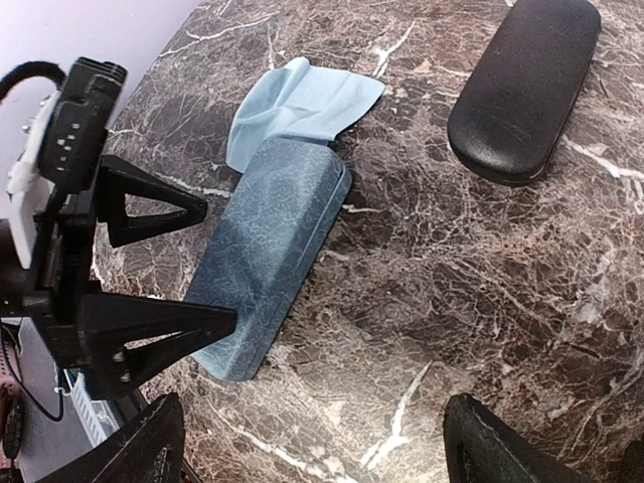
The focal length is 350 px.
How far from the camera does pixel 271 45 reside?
13.21 inches

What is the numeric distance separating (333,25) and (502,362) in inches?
12.62

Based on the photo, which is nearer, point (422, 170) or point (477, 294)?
point (477, 294)

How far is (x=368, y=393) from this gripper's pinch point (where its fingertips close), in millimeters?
98

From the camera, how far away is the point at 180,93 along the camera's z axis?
16.15 inches

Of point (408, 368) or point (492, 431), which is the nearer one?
point (492, 431)

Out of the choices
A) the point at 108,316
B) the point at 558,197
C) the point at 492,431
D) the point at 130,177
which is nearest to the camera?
the point at 492,431

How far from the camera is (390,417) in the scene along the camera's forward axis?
6.70 inches

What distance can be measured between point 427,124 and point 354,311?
13.1 centimetres

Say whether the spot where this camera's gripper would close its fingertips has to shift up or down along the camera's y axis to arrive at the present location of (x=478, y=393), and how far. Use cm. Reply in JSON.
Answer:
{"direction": "down", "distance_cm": 2.6}

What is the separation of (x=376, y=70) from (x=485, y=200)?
14.0cm

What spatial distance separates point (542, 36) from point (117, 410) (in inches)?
18.57

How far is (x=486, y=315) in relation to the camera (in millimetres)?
162

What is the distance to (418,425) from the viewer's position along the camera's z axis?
6.35 inches

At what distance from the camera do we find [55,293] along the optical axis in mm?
124

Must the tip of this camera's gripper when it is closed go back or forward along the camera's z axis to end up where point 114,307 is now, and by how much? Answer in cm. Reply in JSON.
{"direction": "forward", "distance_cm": 3.2}

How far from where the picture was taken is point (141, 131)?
0.438m

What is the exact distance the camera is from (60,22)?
1.311 ft

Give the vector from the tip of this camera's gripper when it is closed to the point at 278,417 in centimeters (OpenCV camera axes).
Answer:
(-2.3, 6.1, 11.0)

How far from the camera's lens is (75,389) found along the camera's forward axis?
1.110ft

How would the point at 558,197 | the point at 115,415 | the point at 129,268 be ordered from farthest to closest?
the point at 129,268 → the point at 115,415 → the point at 558,197

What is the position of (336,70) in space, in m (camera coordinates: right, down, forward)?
(0.020, -0.146, 0.270)

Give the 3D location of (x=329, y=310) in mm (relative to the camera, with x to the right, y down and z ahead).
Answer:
(10, 42, 209)

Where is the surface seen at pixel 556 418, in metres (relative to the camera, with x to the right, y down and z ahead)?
(0.121, 0.087, 0.126)

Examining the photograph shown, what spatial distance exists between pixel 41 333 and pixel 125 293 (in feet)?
0.752

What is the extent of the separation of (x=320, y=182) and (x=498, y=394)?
0.509ft

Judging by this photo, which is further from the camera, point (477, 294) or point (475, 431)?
point (477, 294)
